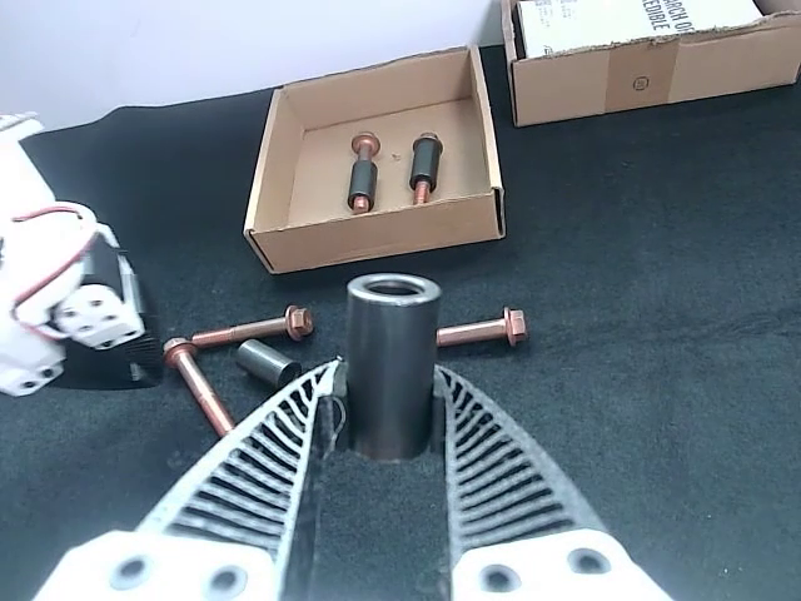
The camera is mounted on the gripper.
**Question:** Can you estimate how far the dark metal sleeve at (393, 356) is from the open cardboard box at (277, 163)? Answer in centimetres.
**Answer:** 30.6 centimetres

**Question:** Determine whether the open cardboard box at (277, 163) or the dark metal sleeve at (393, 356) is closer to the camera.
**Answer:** the dark metal sleeve

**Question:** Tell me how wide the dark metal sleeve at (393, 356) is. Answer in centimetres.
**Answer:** 1.9 centimetres

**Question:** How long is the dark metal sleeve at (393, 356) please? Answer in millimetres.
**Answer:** 42 millimetres

